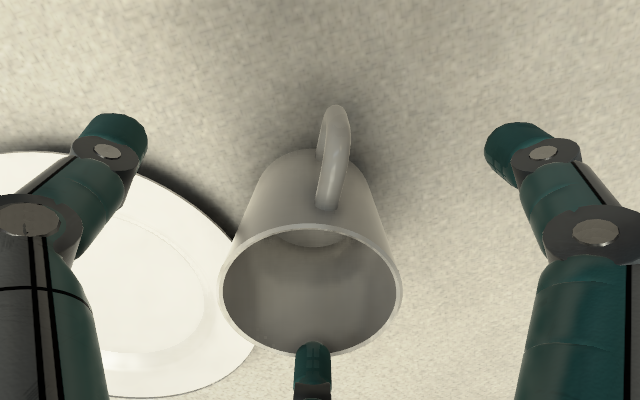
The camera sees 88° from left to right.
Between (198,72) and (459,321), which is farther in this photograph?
(459,321)

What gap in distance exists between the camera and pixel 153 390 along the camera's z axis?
32.7cm

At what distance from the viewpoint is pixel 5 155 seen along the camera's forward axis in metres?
0.205

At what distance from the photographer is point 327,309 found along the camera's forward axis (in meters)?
0.203

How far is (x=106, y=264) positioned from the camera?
10.39 inches

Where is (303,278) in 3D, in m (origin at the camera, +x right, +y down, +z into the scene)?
(-0.011, 0.053, 0.226)

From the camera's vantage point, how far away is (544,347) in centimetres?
5.4

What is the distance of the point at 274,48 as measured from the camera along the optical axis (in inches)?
7.56

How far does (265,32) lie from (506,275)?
0.850ft

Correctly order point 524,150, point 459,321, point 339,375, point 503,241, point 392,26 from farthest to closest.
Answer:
point 339,375
point 459,321
point 503,241
point 392,26
point 524,150

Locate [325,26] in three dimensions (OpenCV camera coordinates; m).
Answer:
(0.003, -0.097, 0.186)

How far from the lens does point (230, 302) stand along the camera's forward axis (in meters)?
0.168

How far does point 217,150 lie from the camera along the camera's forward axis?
0.222m

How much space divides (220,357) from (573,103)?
1.098 ft

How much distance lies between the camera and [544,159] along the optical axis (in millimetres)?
90

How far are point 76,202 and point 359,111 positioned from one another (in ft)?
0.548

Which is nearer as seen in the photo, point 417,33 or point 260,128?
point 417,33

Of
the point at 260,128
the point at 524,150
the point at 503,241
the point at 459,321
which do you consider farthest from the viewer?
the point at 459,321

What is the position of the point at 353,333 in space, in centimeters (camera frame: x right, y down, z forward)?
(1.8, 7.3, 18.2)

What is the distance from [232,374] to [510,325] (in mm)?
275

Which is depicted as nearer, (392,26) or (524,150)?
(524,150)

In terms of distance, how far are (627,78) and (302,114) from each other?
0.197 m

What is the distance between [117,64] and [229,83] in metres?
0.065
